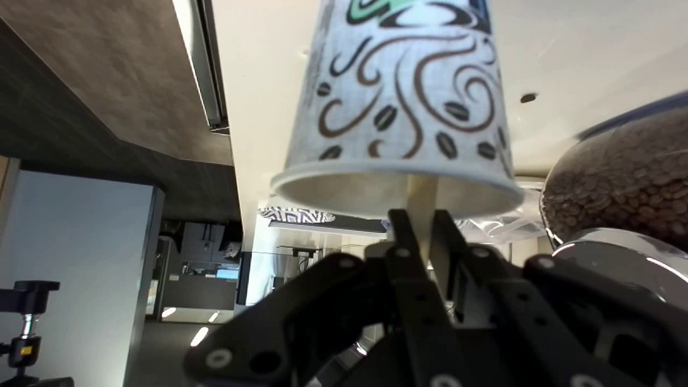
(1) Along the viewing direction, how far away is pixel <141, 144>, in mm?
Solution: 3753
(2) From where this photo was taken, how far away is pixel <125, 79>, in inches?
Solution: 94.4
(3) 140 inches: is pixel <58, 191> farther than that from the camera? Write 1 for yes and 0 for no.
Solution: 1
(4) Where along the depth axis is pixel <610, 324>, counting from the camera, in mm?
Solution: 102
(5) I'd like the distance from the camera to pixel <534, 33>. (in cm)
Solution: 22.4
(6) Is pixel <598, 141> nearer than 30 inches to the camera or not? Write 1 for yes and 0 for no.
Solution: 1
